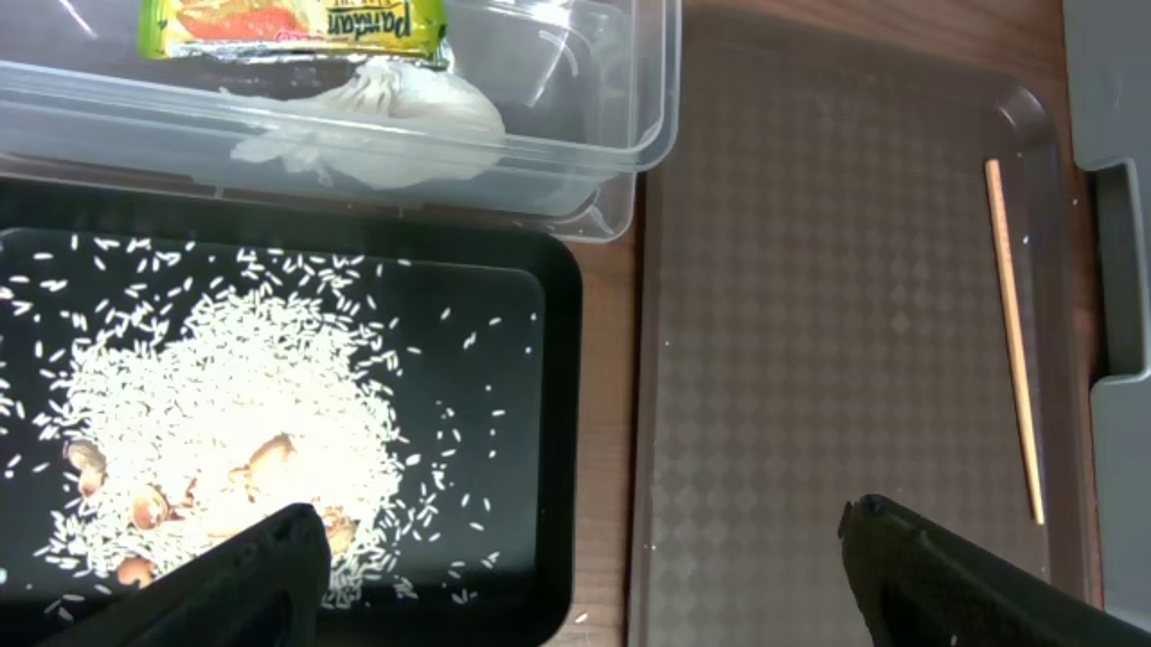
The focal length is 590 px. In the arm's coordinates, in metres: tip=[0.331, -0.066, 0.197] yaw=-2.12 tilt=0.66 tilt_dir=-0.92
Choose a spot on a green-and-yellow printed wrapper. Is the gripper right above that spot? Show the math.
Green-and-yellow printed wrapper: pixel (222, 27)
Spot straight below the gripper: (466, 452)
Offset right in the picture: about -0.121 m
Offset up in the picture: about 0.193 m
Picture right, in the arm's axes = (cos(yaw), sin(yaw)) = (cos(-2.12), sin(-2.12)) = (-0.522, -0.853)
Picture up, in the arm's axes = (-sin(yaw), cos(yaw)) = (0.853, -0.522)
Move = offset right * picture right + offset up * picture up = -0.121 * (-0.522, -0.853) + 0.193 * (0.853, -0.522) = (0.228, 0.002) m
Target = tip + move = (0.331, -0.066) + (0.228, 0.002) = (0.559, -0.064) m
Length of the move = sqrt(0.228^2 + 0.002^2) = 0.228 m
Lined up (within 0.02 m)? 0.228 >= 0.02, so no
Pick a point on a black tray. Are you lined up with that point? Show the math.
Black tray: pixel (481, 272)
Spot straight below the gripper: (466, 452)
Offset right in the picture: about 0.005 m
Offset up in the picture: about 0.092 m
Picture right, in the arm's axes = (cos(yaw), sin(yaw)) = (cos(-2.12), sin(-2.12)) = (-0.522, -0.853)
Picture up, in the arm's axes = (-sin(yaw), cos(yaw)) = (0.853, -0.522)
Move = offset right * picture right + offset up * picture up = 0.005 * (-0.522, -0.853) + 0.092 * (0.853, -0.522) = (0.076, -0.052) m
Target = tip + move = (0.331, -0.066) + (0.076, -0.052) = (0.407, -0.118) m
Length of the move = sqrt(0.076^2 + (-0.052)^2) = 0.092 m
Lined up (within 0.02 m)? 0.092 >= 0.02, so no
